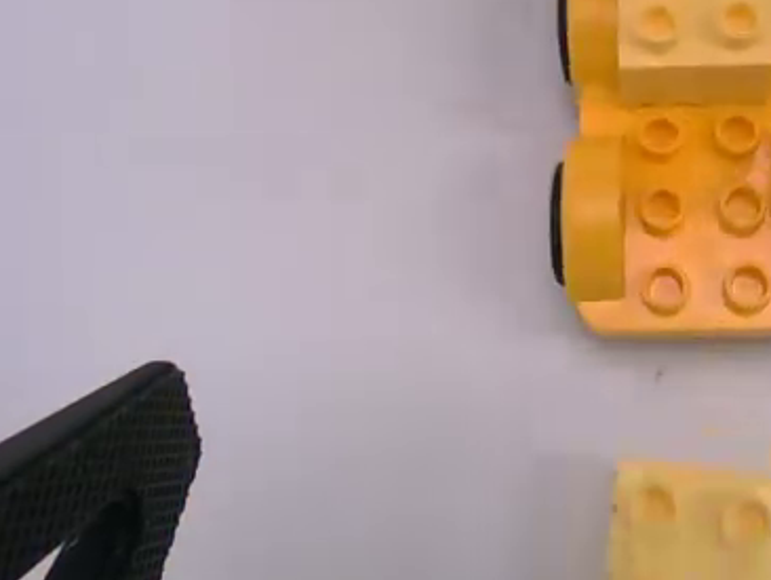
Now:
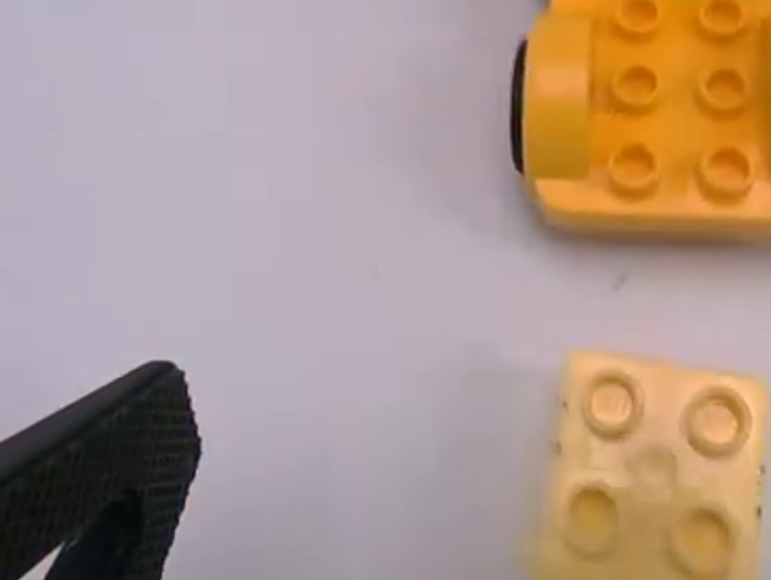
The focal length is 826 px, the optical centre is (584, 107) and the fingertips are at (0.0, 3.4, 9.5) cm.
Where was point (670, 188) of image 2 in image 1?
[699, 303]
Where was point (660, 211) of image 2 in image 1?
[691, 326]
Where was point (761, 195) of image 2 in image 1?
out of view
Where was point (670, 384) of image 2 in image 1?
[709, 493]
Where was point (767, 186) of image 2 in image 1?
out of view
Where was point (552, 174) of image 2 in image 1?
[592, 296]
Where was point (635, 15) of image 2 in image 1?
[657, 135]
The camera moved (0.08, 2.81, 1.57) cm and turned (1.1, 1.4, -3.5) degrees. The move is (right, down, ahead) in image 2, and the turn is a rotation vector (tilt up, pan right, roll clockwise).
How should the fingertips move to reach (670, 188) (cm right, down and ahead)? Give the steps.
Same point in image 1: (699, 303)
Lens distortion: small
With the camera's turn undone = (699, 303) rotated by (-1.1, -1.4, 3.5) degrees = (666, 325)
Disparity in y = 325 − 188 = 137 px
Pixels from centre = 325 − 107 = 218 px
Depth = (focal length × move down − pixels from centre × move ahead) ÷ disparity = (826 × 2.81 − 218 × 1.57) ÷ 137 = (2321.06 − 342.26) ÷ 137 = 1978.8 ÷ 137 = 14.4 cm
Right of the camera = (x − centre x) × depth ÷ focal length = (670 − 584) × 14.4 ÷ 826 = 1.5 cm
Down from the camera = (y − centre y) × depth ÷ focal length = (188 − 107) × 14.4 ÷ 826 = 1.4 cm
Offset = (right, down, depth) − fingertips = (1.5, 1.4, 14.4) − (0.0, 3.4, 9.5) = (1.5, -2.0, 4.9) cm
Would the fingertips close on that exact spot? no
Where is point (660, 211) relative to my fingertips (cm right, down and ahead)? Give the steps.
Same point in image 1: (691, 326)
Lens distortion: small
With the camera's turn undone = (691, 326) rotated by (-1.1, -1.4, 3.5) degrees = (657, 348)
Disparity in y = 348 − 211 = 137 px
Pixels from centre = 348 − 107 = 241 px
Depth = (focal length × move down − pixels from centre × move ahead) ÷ disparity = (826 × 2.81 − 241 × 1.57) ÷ 137 = (2321.06 − 378.37) ÷ 137 = 1942.69 ÷ 137 = 14.2 cm
Right of the camera = (x − centre x) × depth ÷ focal length = (660 − 584) × 14.2 ÷ 826 = 1.3 cm
Down from the camera = (y − centre y) × depth ÷ focal length = (211 − 107) × 14.2 ÷ 826 = 1.8 cm
Offset = (right, down, depth) − fingertips = (1.3, 1.8, 14.2) − (0.0, 3.4, 9.5) = (1.3, -1.6, 4.7) cm
Would the fingertips close on that exact spot? no
